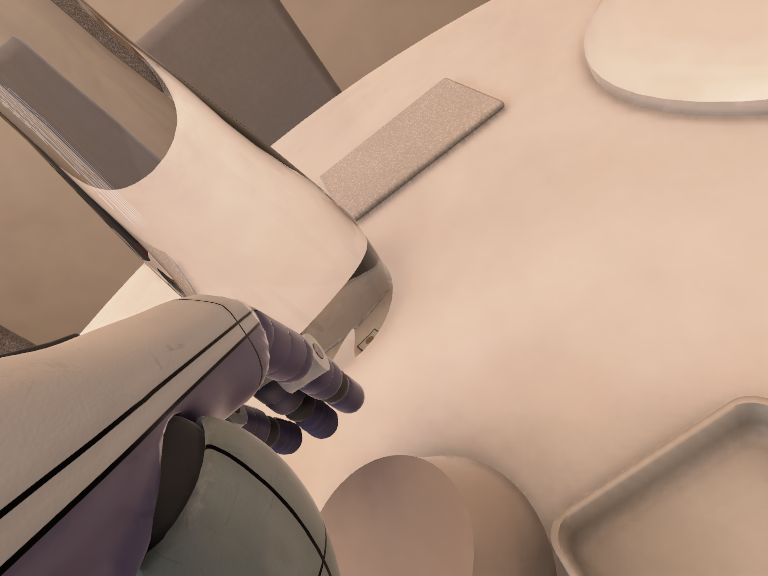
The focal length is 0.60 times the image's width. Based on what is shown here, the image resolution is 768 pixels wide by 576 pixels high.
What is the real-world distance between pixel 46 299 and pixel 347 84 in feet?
5.304

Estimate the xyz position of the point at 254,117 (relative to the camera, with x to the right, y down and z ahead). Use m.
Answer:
(-0.329, -0.434, 1.197)

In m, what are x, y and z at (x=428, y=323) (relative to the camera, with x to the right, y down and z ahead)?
(0.028, 0.023, 0.301)

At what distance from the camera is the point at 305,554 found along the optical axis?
8.0 centimetres

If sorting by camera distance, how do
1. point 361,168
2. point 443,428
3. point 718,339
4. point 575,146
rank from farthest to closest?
point 361,168
point 575,146
point 443,428
point 718,339

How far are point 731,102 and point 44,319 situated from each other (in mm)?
2547

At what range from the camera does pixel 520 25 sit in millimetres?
511

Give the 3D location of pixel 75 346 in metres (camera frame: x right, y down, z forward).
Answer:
(-0.051, 0.010, 0.077)

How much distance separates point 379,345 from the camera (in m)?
0.313

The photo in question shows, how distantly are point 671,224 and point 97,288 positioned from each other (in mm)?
2361

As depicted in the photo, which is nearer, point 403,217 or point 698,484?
point 698,484

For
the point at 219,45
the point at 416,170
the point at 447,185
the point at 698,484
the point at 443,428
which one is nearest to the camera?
the point at 698,484

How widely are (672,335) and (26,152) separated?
7.232 feet

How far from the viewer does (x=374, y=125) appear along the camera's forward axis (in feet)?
1.834

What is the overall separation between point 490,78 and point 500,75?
0.037ft

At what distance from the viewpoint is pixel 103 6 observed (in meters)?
1.609

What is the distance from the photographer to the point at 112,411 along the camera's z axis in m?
0.065

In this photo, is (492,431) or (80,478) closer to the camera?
(80,478)

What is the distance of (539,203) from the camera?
315mm

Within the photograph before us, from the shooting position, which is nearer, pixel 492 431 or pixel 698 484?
pixel 698 484

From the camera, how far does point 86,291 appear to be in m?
2.111

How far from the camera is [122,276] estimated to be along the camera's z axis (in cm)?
212.3

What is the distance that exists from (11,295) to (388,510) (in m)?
2.438
